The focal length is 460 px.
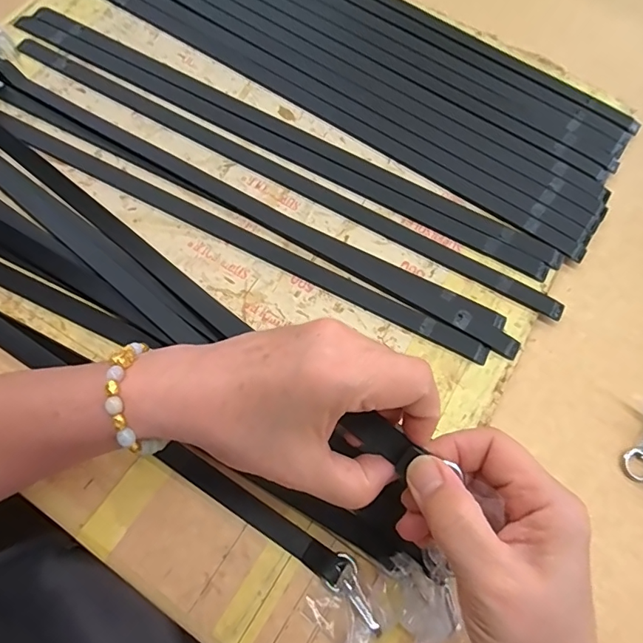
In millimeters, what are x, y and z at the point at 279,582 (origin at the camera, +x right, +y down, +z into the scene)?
(-26, 163, 287)

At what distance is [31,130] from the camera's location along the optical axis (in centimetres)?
38.5

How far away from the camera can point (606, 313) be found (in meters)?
0.363

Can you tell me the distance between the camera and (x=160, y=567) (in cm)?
28.5

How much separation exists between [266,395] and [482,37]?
429 mm

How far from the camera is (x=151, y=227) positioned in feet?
1.185

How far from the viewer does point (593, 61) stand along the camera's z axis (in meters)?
0.435

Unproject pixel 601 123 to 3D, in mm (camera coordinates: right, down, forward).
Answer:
(249, -176, 408)

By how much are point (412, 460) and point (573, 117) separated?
1.186 ft

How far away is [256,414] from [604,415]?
275 mm

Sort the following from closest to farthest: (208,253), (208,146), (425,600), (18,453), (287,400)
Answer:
(287,400)
(18,453)
(425,600)
(208,253)
(208,146)

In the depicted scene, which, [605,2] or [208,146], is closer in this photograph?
[208,146]

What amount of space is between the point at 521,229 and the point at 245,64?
0.282m

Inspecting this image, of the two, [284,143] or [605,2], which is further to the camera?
[605,2]

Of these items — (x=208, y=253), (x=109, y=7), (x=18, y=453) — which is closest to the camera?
(x=18, y=453)

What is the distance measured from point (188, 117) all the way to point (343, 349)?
310 mm

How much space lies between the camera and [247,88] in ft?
1.346

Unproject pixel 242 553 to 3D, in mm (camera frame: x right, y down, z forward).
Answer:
(-50, 148, 292)

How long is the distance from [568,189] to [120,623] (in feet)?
1.662

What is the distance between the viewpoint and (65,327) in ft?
1.086

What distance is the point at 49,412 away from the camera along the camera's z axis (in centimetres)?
22.9

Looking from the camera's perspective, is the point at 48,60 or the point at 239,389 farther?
the point at 48,60

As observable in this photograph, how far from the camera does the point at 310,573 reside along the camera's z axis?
29.0cm
